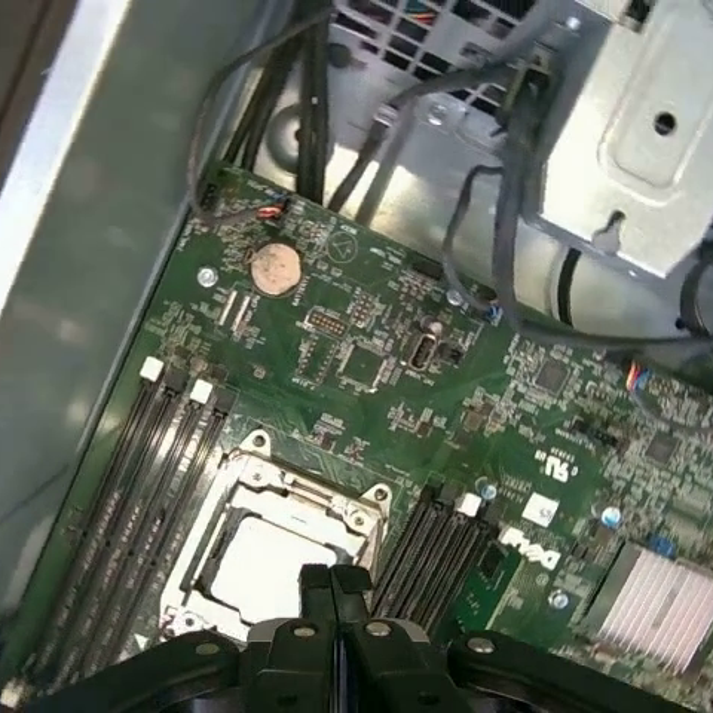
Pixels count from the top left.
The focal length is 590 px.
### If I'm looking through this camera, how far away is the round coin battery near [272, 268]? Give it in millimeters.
233 mm

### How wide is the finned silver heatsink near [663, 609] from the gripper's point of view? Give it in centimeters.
4.9 cm

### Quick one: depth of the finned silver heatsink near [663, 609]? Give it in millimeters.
251 mm

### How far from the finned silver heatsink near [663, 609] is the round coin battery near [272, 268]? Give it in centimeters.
22.2 cm

